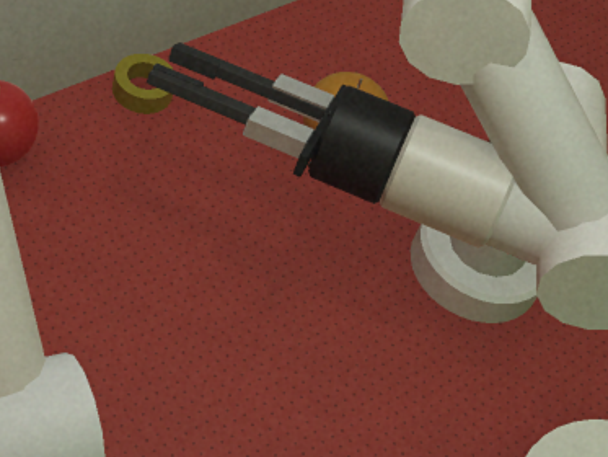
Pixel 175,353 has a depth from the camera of 97.3 centimeters.
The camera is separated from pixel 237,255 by 104.2 centimeters.
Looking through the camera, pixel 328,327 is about 102.3 centimeters away.
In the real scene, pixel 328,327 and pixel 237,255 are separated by 9.2 centimeters, point to point.
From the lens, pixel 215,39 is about 118.6 centimeters away.
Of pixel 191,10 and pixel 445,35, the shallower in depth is pixel 445,35.
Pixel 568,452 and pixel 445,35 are 33.7 centimeters apart.
